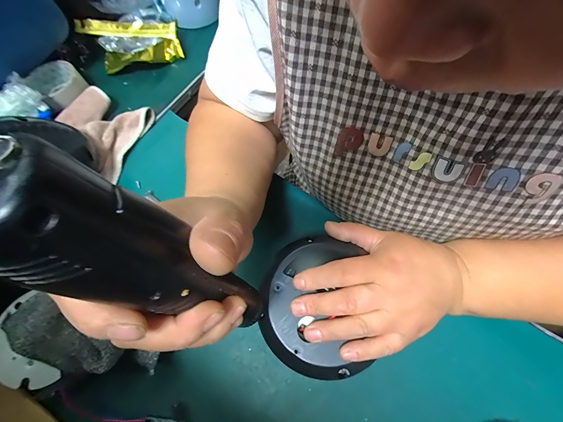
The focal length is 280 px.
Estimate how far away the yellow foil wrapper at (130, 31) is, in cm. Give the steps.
Edges: (74, 30), (177, 32)
True size: about 17.5 cm
Size in pixels = sqrt((177 - 74)^2 + (32 - 30)^2) = 103 px
Distance from the camera = focal length * true size / size in pixels = 280 * 17.5 / 103 = 47.6 cm
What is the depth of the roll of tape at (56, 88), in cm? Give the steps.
Edges: (38, 66), (72, 102)
True size: about 7.9 cm
Size in pixels = sqrt((72 - 38)^2 + (102 - 66)^2) = 50 px
Distance from the camera = focal length * true size / size in pixels = 280 * 7.9 / 50 = 44.2 cm
